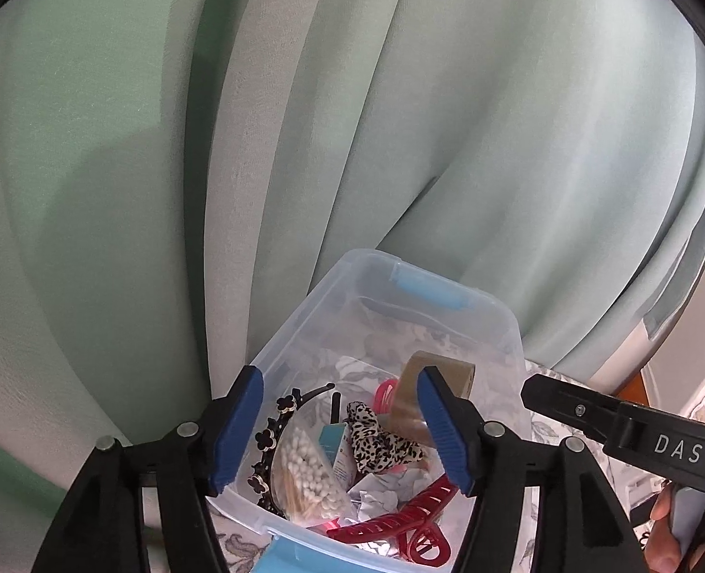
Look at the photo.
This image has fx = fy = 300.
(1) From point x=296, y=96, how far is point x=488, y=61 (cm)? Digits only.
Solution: 22.6
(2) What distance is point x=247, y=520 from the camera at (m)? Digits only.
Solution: 0.101
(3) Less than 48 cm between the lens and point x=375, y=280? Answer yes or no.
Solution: yes
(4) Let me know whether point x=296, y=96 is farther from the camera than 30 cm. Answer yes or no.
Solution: no
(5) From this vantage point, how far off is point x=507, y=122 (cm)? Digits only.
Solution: 24.9
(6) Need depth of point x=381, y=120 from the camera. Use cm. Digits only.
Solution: 27.1
